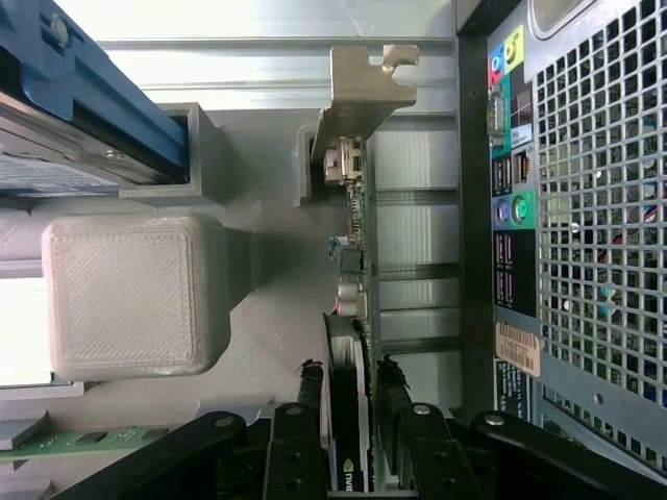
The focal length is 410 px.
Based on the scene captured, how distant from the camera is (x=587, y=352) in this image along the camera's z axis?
13.9 cm

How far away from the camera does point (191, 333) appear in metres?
0.07

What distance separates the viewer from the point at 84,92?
0.09 meters

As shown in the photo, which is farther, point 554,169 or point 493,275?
point 493,275

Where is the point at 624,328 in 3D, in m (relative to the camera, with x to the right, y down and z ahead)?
(0.088, 0.022, 0.122)

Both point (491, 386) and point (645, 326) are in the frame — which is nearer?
point (645, 326)

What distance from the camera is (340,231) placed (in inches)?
8.31

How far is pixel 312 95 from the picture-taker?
0.21 metres

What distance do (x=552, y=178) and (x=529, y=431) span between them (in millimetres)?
99

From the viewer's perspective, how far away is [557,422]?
0.18 meters

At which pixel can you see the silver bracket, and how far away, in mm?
(359, 83), 88 mm

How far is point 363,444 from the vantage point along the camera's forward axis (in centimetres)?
13.6

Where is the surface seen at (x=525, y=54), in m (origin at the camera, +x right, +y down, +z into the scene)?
(0.079, -0.082, 0.167)

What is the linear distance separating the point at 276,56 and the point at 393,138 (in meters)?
0.07

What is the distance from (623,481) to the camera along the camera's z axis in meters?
0.07

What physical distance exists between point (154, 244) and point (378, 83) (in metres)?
0.06

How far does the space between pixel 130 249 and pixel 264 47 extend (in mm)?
178

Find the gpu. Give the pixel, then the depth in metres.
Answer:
[355, 260], 0.137 metres

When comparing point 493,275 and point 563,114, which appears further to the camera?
point 493,275
